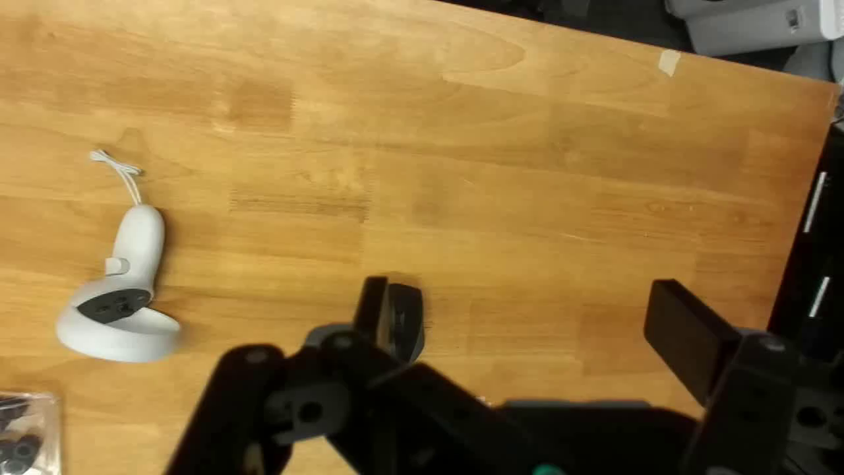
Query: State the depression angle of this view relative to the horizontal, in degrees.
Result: 72
